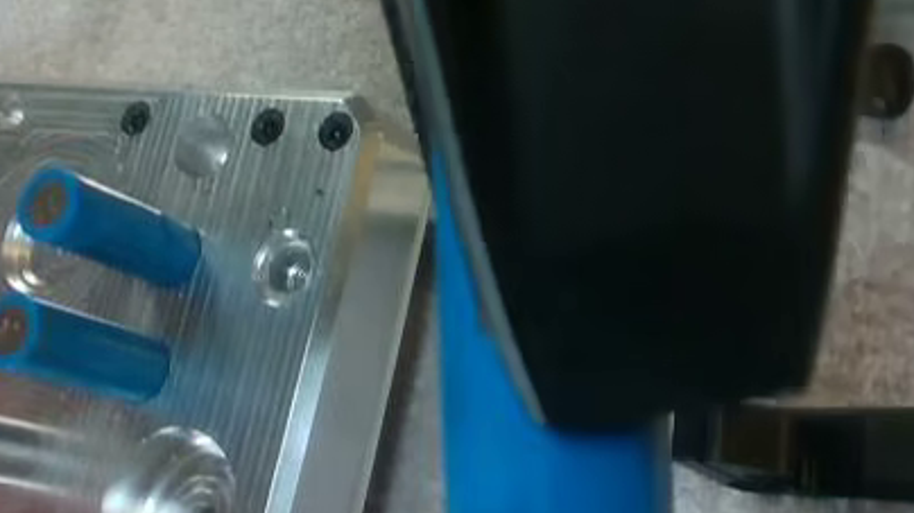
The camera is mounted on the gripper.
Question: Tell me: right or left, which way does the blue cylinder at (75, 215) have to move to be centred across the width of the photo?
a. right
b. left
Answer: a

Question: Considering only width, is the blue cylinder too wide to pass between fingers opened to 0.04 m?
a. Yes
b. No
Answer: b

